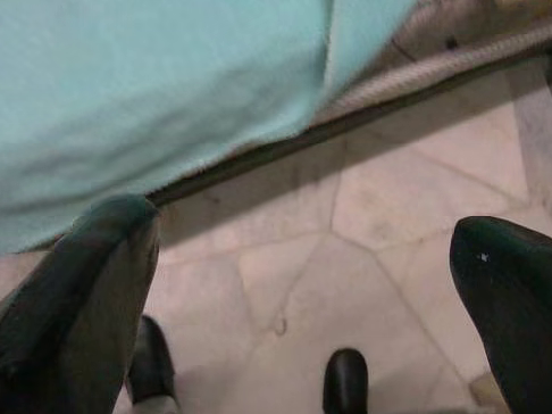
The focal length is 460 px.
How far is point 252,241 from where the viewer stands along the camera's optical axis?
0.67m

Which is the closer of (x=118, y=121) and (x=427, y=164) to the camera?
(x=118, y=121)

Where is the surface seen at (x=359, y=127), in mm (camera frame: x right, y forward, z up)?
(127, 701, 120)

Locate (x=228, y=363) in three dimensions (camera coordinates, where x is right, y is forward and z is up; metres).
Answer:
(-0.066, 0.655, -0.219)

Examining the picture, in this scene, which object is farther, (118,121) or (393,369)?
(393,369)

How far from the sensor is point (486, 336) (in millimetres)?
90

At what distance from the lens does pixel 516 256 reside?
8.0 centimetres

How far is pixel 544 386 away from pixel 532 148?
2.591 feet

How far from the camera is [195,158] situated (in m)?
0.26

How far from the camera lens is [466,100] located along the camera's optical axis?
73.6cm

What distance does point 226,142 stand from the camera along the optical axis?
0.26 m

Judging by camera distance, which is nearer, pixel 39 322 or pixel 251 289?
pixel 39 322

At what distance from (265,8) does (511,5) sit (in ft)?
0.58

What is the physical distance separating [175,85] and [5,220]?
10.3cm

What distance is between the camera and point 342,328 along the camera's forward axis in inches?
26.79

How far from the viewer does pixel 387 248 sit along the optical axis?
69.5cm

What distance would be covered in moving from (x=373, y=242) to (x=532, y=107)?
36.1cm

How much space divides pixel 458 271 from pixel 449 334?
0.67m

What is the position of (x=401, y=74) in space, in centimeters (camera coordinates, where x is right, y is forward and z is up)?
(8.8, 32.4, 9.3)

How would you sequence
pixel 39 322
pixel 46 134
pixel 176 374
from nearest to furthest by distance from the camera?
pixel 39 322 → pixel 46 134 → pixel 176 374

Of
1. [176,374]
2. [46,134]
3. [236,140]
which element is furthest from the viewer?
[176,374]

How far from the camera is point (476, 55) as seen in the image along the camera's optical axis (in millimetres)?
334

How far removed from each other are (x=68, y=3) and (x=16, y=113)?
0.06 metres
